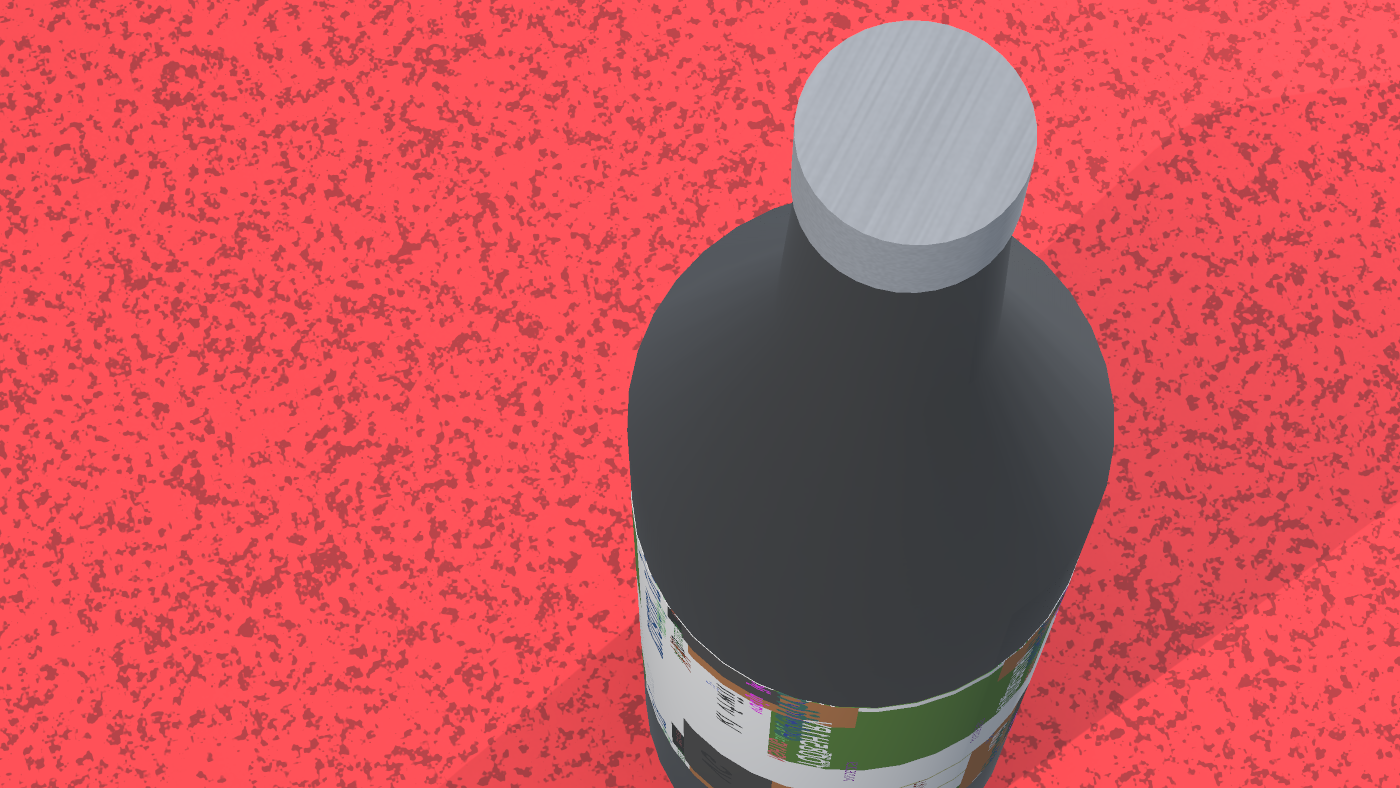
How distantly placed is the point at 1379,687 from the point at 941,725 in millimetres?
164

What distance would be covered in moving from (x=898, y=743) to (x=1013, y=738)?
0.417ft

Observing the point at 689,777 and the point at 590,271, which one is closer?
the point at 689,777

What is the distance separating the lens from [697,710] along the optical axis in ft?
1.96

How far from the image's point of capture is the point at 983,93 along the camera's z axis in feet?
1.36

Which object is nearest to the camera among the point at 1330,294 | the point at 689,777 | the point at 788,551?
the point at 788,551

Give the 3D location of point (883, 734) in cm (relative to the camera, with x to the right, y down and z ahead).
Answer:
(3.1, 5.7, 56.5)

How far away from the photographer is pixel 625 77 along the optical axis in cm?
74.3

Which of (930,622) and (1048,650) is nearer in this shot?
(930,622)

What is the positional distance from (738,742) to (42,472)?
19.4cm

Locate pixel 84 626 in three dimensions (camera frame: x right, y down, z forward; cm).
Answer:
(-12.9, 4.9, 70.4)

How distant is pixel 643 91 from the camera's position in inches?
29.23

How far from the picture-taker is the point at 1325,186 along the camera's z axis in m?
0.73

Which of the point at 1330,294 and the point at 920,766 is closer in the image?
the point at 920,766

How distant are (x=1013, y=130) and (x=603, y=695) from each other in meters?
0.31

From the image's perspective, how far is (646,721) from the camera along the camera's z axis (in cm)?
69.8

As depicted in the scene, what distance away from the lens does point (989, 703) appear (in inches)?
22.72

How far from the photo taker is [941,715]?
56.2 centimetres

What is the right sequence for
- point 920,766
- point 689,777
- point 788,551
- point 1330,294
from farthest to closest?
point 1330,294, point 689,777, point 920,766, point 788,551

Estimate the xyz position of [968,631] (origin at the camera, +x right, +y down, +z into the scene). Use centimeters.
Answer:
(4.1, 3.6, 51.1)

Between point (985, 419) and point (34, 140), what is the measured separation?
326 millimetres

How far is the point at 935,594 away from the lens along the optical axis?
50.2 centimetres

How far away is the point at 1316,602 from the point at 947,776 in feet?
0.40
